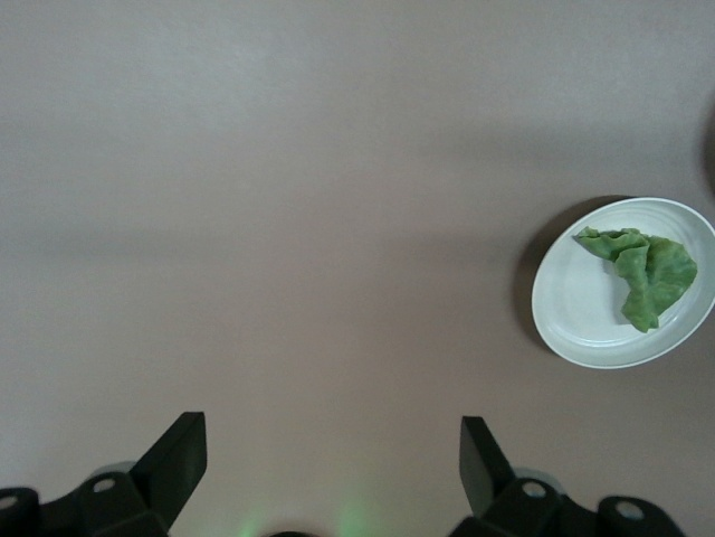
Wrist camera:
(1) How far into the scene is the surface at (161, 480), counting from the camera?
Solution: 118 millimetres or so.
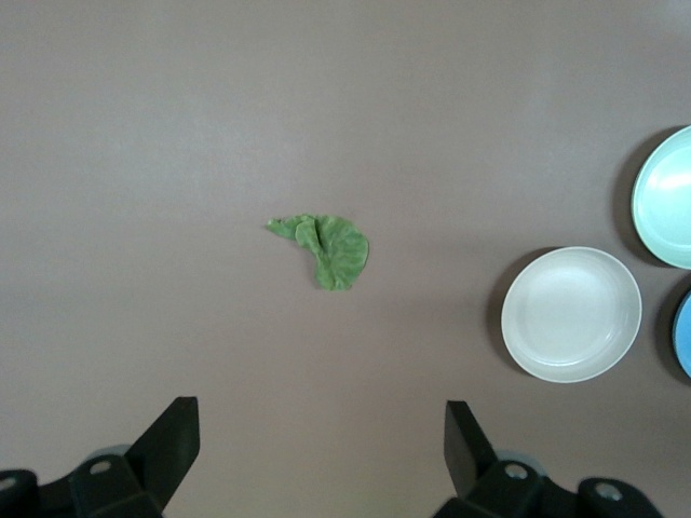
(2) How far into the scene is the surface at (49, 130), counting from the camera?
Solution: 569 millimetres or so.
